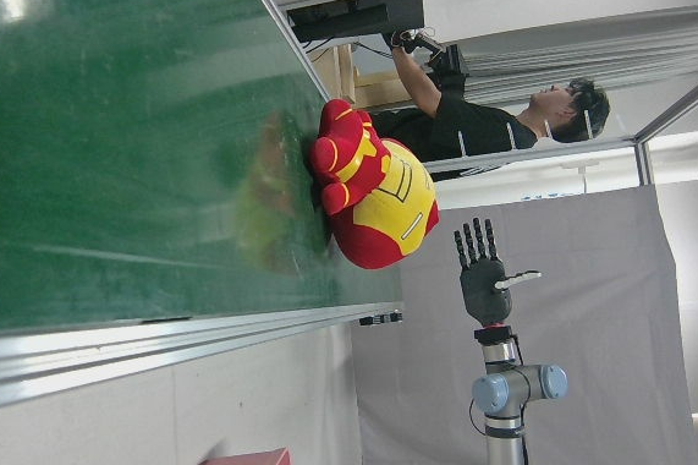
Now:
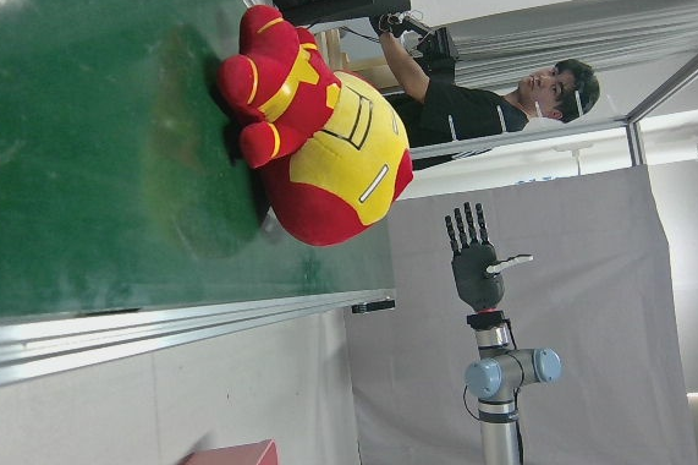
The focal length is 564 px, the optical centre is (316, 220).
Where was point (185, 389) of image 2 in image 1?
[201, 396]
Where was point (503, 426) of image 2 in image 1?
[508, 442]
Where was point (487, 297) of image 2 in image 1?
[494, 313]
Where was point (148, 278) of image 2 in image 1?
[196, 289]
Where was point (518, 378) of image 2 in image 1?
[525, 394]
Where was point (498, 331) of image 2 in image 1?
[505, 346]
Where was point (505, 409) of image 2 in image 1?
[511, 424]
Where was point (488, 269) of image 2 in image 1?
[496, 285]
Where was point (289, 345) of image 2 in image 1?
[298, 355]
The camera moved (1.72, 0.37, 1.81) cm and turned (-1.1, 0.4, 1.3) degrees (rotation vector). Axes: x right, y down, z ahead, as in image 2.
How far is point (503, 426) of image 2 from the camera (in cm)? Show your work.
Match in image 1: (508, 442)
Lens distortion: small
Without the rotation = (508, 442) rotated by (1.1, -0.4, -1.3) degrees = (507, 425)
Parallax in x = 507 − 503 = 4 px, too small to triangulate
Depth ≈ 119.9 cm
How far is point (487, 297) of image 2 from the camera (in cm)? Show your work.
Match in image 1: (494, 313)
Lens distortion: small
Without the rotation = (494, 313) rotated by (1.1, -0.4, -1.3) degrees = (491, 298)
Parallax in x = 491 − 487 = 4 px, too small to triangulate
Depth ≈ 137.3 cm
